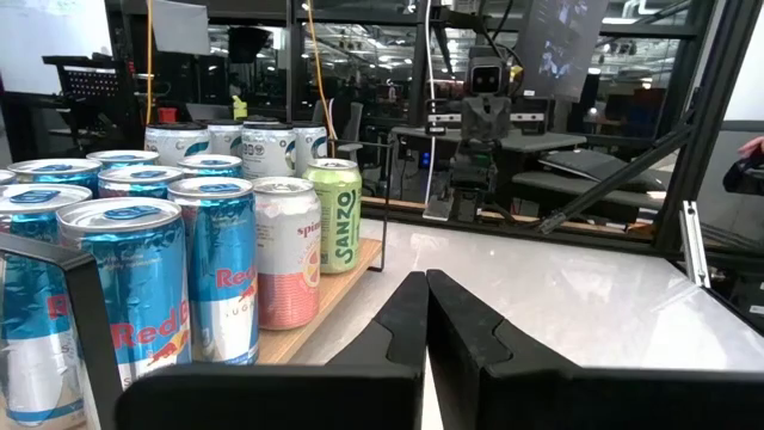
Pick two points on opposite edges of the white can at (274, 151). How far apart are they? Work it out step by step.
Physical size ≈ 5.4 cm
Endpoints: (242, 151), (294, 151)
Size in pixels = 294 - 242 = 52 px
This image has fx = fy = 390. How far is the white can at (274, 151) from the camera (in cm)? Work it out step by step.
Distance from the camera = focal length × physical size / size in pixels = 390 × 5.4 / 52 = 40.5 cm
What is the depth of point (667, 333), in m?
0.451
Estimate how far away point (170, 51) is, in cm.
262.8
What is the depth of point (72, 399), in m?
0.211
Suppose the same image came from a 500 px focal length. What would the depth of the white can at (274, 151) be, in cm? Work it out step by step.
Distance from the camera = focal length × physical size / size in pixels = 500 × 5.4 / 52 = 51.9 cm
